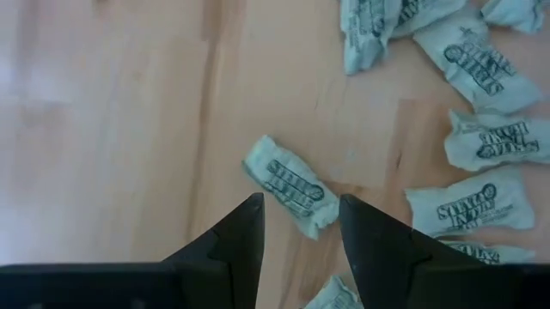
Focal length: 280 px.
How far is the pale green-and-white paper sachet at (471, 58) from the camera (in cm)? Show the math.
Actual size: about 5.6 cm
Opposite edges: (442, 19), (513, 112)
Apparent size = sqrt((513 - 442)^2 + (112 - 19)^2) = 117 px
Depth = focal length * actual size / apparent size = 280 * 5.6 / 117 = 13.4 cm
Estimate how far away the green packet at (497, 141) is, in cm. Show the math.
Actual size: about 2.4 cm
Opposite edges: (495, 165), (500, 115)
Apparent size = sqrt((500 - 495)^2 + (165 - 115)^2) = 50 px
Depth = focal length * actual size / apparent size = 280 * 2.4 / 50 = 13.4 cm
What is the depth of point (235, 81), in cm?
15.0
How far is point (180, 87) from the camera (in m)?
0.152
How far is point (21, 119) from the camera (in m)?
0.160
